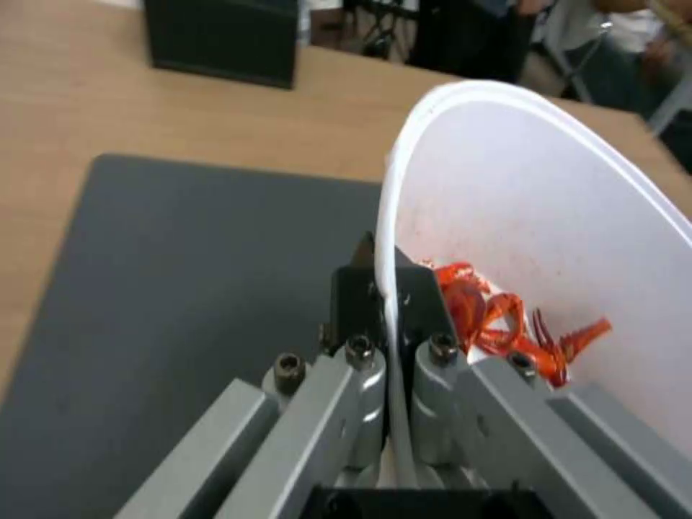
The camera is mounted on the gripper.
what depth is pixel 169,65 at
(Unit: centimeters)
48.1 cm.

Find which of pixel 116,394 and pixel 139,249 lies farther from the camera.
Pixel 139,249.

Pixel 116,394 is how far from pixel 139,249? (Unit: centimeters)
11.3 cm.

Q: distance between pixel 38,179 and pixel 187,166? (Unit: centimeters)
14.4 cm.

How far do you reckon pixel 169,65 is from pixel 480,269? (Unit: centimeters)
46.1 cm.

Depth reading at pixel 480,269? (Unit: centimeters)
24.2 cm.

What's the distance from my viewpoint to pixel 38,179? (Unit: centimeters)
36.4 cm.

Relative to the camera, is pixel 62,498 farther off than pixel 187,166? Answer yes or no.
No.

